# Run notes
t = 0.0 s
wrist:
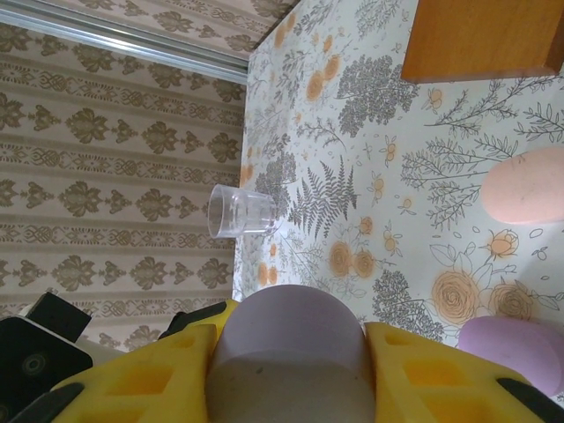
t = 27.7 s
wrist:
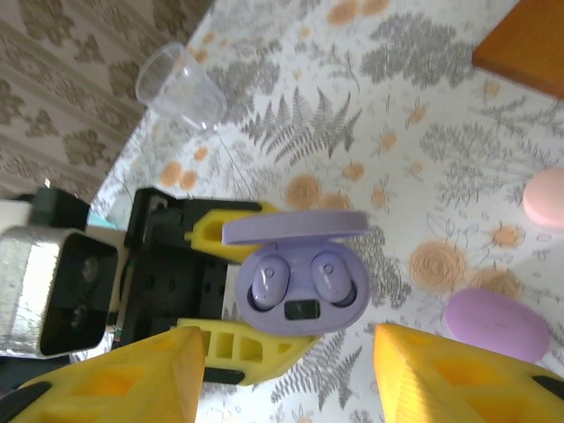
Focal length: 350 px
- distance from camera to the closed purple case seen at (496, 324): 217 millimetres
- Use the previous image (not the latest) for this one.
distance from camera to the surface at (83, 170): 656 millimetres
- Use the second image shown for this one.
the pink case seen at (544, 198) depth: 229 millimetres
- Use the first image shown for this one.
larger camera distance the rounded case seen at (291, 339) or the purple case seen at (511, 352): the purple case
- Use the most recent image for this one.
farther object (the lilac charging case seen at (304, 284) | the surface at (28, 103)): the surface at (28, 103)
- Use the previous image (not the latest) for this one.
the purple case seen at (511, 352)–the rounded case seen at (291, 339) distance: 185 millimetres
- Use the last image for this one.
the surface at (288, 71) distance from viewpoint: 432 millimetres
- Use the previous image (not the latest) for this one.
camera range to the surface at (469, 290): 250 millimetres
